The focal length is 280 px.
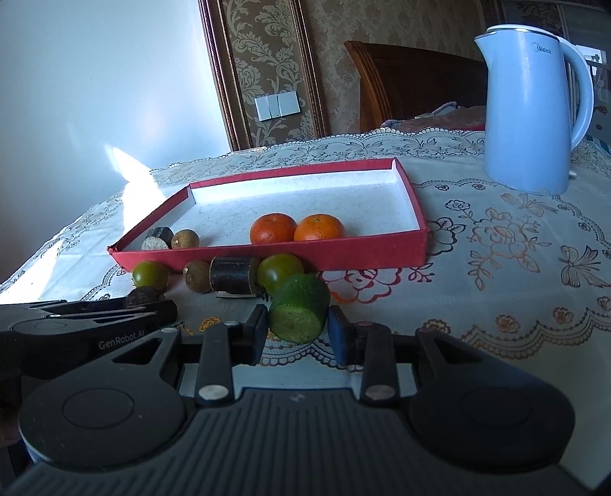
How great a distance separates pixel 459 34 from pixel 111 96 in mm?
2246

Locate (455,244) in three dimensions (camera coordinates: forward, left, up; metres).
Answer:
(0.221, -0.139, -0.003)

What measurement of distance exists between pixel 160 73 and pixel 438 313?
1.024m

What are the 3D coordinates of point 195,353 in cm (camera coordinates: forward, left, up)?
(8.5, 3.3, -3.7)

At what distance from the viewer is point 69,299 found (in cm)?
25.4

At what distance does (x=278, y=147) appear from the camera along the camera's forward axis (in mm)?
665

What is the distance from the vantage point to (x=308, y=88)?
3.294 ft

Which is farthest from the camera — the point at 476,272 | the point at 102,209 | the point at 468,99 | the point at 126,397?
the point at 468,99

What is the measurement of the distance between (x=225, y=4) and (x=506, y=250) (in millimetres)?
1071

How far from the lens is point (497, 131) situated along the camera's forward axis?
0.297 metres

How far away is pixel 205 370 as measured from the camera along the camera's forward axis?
6.5cm

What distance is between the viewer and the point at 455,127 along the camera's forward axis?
102.4 centimetres

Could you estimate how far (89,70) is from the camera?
2.082ft

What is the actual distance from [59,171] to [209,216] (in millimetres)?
802

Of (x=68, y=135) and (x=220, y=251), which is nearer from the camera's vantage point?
(x=220, y=251)

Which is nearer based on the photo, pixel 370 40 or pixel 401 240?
pixel 401 240

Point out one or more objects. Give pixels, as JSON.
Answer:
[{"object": "lace-patterned tablecloth", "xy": [496, 237]}]

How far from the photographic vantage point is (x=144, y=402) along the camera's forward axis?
4.8cm
